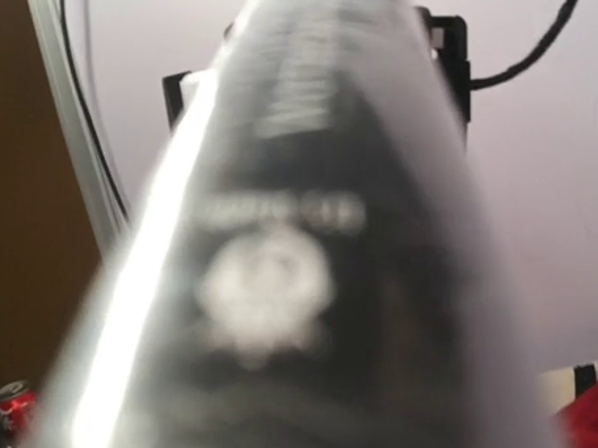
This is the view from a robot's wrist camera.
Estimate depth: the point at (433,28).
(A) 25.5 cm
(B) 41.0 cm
A
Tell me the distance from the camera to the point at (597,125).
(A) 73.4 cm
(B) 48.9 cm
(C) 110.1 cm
A
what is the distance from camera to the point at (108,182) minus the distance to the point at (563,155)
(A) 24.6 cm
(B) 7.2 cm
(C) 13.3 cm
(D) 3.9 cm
C
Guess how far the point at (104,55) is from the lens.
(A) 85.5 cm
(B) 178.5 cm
A
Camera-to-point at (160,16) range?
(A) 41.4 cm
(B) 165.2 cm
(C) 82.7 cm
C
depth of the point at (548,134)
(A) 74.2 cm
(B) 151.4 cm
A
